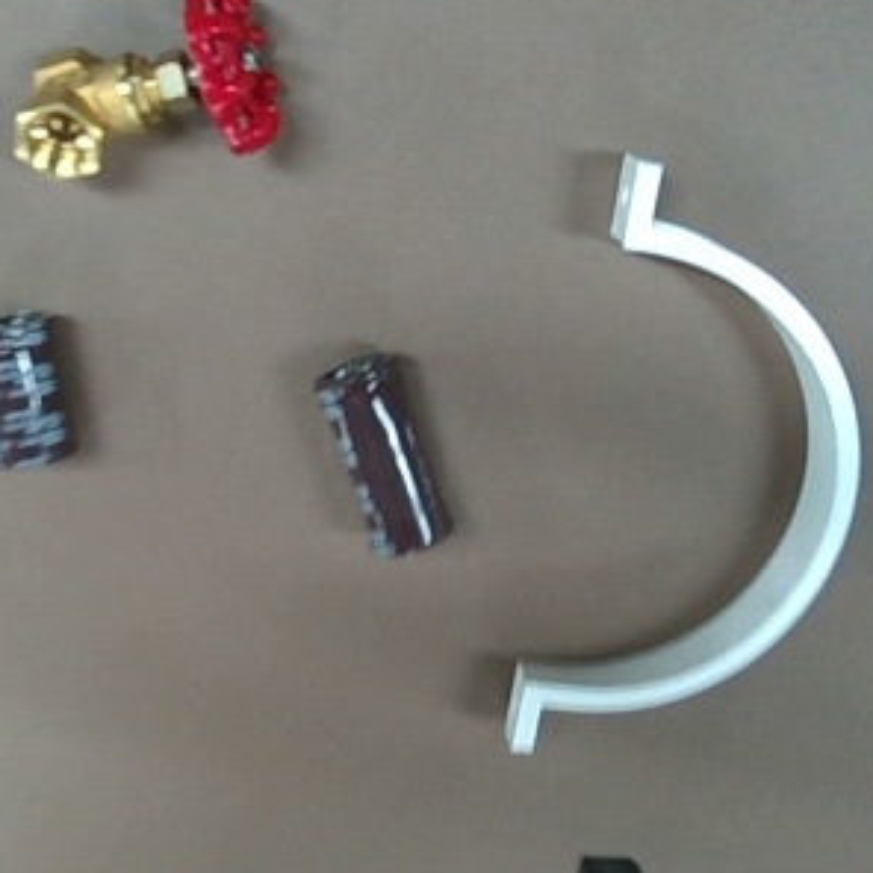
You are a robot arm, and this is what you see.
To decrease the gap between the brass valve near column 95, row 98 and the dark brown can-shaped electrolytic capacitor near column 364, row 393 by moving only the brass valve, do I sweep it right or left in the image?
right
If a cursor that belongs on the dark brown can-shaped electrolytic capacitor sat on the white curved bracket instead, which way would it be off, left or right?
right
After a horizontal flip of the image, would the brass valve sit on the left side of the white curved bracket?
no
